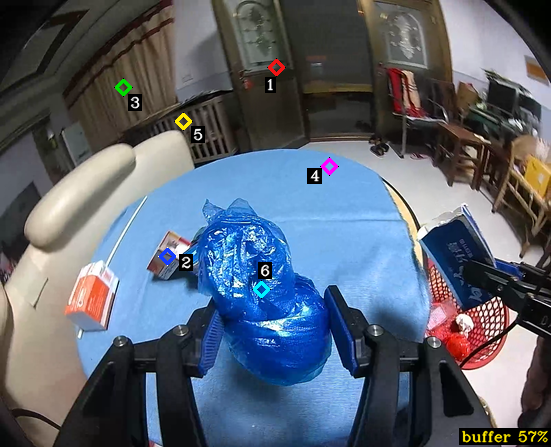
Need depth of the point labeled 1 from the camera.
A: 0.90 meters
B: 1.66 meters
B
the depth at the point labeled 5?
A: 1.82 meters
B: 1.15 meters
A
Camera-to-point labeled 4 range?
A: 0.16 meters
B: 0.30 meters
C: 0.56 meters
C
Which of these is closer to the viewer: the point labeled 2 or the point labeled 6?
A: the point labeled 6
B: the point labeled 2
A
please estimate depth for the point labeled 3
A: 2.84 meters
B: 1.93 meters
B
